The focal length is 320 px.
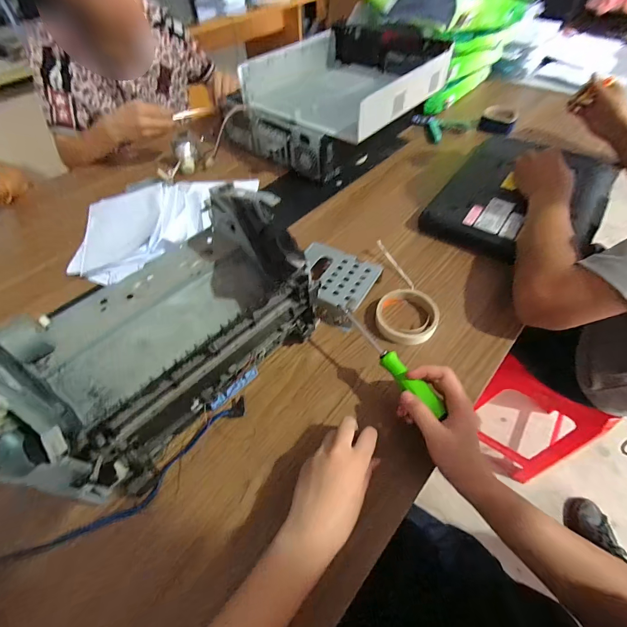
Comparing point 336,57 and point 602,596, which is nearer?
point 602,596

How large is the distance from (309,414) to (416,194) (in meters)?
0.514

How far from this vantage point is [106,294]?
412 millimetres

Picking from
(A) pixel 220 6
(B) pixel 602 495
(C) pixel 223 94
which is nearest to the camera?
(C) pixel 223 94

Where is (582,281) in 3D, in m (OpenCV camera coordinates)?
(0.319, -0.038, 0.374)

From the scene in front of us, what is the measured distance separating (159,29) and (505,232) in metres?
1.051

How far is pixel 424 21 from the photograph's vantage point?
73.8 cm

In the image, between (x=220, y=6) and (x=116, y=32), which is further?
(x=220, y=6)

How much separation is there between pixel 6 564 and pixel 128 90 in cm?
104.9

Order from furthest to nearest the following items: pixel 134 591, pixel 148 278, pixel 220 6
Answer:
pixel 220 6 → pixel 148 278 → pixel 134 591

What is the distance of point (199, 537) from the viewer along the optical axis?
32.6cm

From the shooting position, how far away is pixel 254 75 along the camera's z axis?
726 mm

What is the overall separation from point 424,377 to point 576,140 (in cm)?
84.8

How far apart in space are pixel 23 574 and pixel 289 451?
271 mm

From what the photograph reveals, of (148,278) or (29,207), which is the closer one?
(148,278)

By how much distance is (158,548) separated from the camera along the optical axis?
318 mm

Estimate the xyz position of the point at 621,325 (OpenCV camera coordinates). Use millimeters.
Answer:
(524, 20, 536)

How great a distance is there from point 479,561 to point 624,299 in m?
0.400

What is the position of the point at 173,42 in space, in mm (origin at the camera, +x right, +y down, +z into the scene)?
(-404, -783, 912)

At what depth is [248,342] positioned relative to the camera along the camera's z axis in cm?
34.8

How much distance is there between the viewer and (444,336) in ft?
1.480

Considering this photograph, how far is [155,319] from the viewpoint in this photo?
0.405 meters

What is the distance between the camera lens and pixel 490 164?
0.665 m
